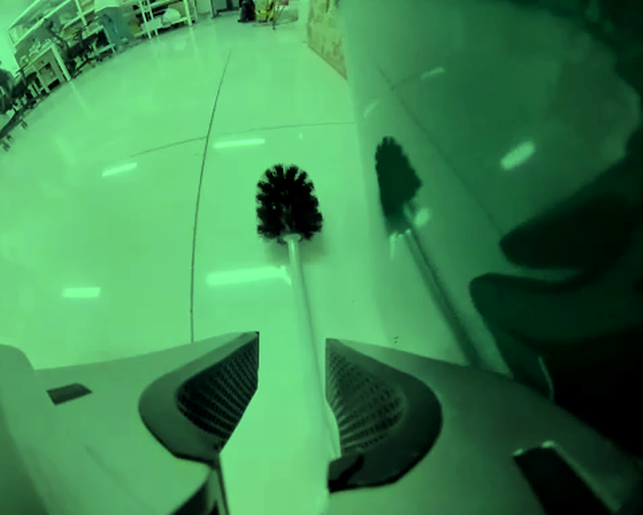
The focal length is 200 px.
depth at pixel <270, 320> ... 21.2 centimetres
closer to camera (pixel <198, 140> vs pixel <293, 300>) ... pixel <293, 300>
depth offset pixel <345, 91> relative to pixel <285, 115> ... 8.6 centimetres
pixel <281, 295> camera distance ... 22.5 centimetres
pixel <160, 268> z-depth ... 21.0 centimetres
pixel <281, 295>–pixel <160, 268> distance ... 15.8 centimetres
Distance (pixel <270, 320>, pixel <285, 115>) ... 40.0 centimetres
